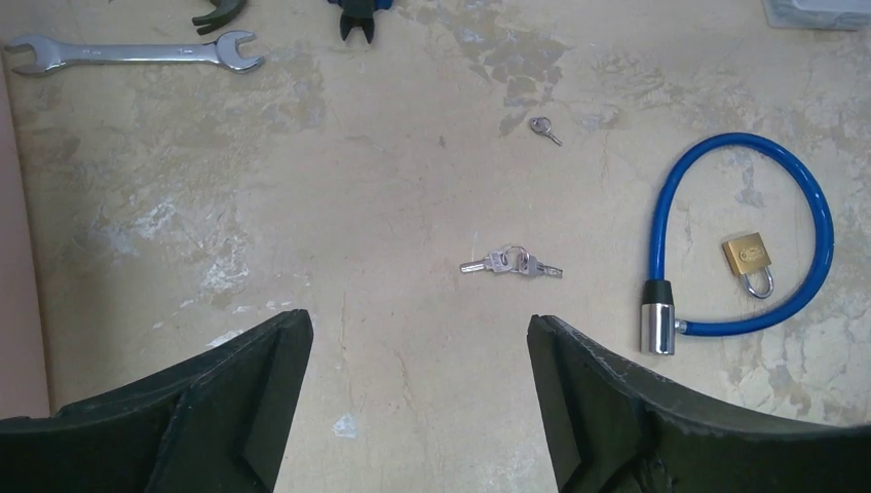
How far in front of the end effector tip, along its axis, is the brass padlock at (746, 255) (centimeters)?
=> I'd say 17.7 centimetres.
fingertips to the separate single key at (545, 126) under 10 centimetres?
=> No.
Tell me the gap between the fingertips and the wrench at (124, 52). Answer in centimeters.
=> That's about 34.9 centimetres.
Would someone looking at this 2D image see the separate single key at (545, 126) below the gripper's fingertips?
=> No.
